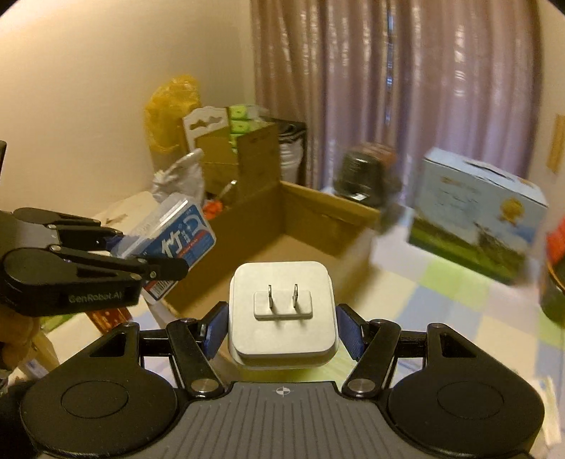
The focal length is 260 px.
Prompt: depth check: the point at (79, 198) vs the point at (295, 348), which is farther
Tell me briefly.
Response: It's the point at (79, 198).

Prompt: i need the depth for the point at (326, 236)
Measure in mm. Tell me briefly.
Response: 513 mm or so.

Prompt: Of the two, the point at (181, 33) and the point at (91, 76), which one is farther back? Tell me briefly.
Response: The more distant is the point at (181, 33).

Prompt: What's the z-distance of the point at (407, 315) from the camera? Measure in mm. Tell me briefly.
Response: It's about 392 mm away.

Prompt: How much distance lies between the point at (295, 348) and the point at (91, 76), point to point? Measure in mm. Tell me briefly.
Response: Somewhere around 1607 mm.

